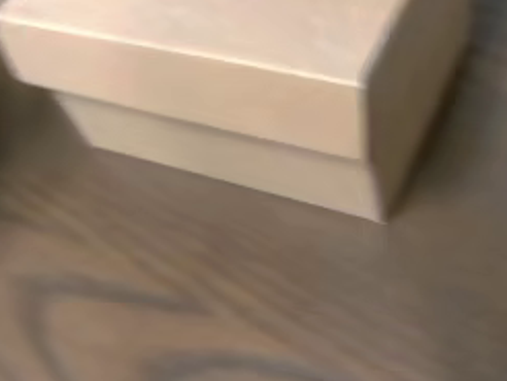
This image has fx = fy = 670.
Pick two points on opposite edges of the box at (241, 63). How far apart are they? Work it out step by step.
Physical span ≈ 23.1 cm
Opposite edges: (9, 63), (454, 63)
Span in pixels = 454 − 9 = 445 px
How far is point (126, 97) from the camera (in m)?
0.321
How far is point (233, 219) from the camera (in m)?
0.363
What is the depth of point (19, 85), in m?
0.463
